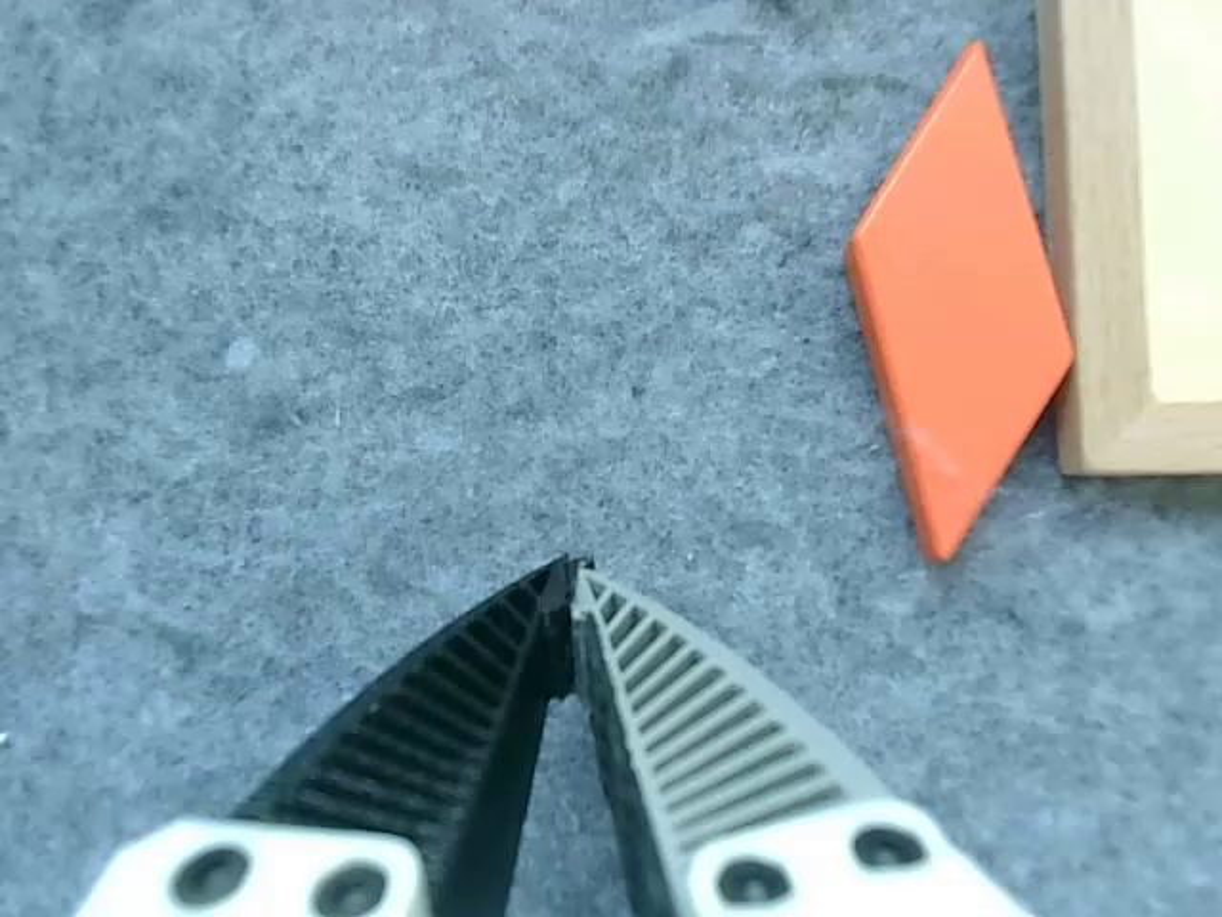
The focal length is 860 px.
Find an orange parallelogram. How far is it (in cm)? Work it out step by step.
Pixel: (961, 300)
Endpoints: (863, 328), (1053, 276)
Span in the image = √((1053 - 863)² + (328 - 276)²) = 197 px
True span ≈ 2.6 cm
Depth = focal length × true span / span in the image = 860 × 2.6 / 197 = 11.4 cm
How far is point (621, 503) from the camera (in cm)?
13.1
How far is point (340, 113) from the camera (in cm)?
14.0
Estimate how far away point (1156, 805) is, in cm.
11.9
